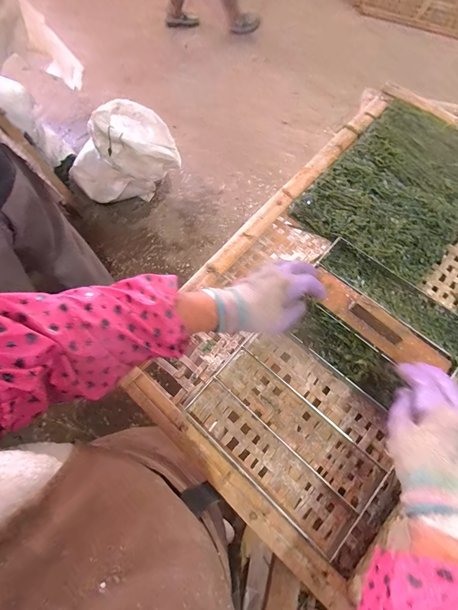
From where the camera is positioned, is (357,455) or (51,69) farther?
(51,69)

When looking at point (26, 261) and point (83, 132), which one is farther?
point (83, 132)

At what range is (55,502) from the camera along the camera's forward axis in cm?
17.2

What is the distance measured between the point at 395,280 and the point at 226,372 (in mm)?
296

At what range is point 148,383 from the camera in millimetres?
413

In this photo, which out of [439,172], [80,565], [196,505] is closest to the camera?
[80,565]

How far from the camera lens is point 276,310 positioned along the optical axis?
1.147 feet

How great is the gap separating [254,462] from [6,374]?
12.03 inches

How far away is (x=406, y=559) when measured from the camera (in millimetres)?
229

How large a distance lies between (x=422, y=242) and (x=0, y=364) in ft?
1.835

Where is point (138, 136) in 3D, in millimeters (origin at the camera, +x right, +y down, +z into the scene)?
(-402, -746, 1268)

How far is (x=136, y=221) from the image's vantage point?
1424 mm

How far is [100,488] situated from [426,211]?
1.893ft

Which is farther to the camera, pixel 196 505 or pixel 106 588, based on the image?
pixel 196 505

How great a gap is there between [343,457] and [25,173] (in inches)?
31.97

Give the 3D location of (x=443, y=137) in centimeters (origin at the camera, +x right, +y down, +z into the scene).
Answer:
(39.4, -30.8, 52.6)

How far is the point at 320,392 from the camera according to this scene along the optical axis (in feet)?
1.333

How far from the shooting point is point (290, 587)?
350 millimetres

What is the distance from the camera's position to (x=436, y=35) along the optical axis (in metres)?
1.704

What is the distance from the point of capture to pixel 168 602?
16.5cm

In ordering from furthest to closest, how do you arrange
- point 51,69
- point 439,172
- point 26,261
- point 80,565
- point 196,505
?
1. point 51,69
2. point 26,261
3. point 439,172
4. point 196,505
5. point 80,565

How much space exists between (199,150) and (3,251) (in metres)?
1.214

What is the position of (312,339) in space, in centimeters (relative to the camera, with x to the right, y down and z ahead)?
(11.9, 4.9, 40.8)
